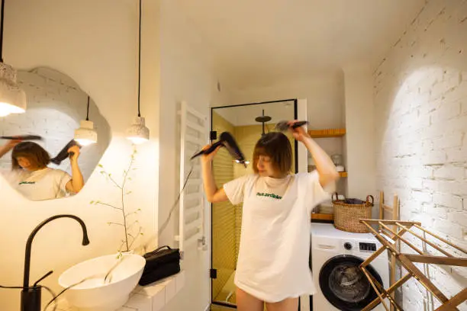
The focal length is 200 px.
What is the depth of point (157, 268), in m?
1.095
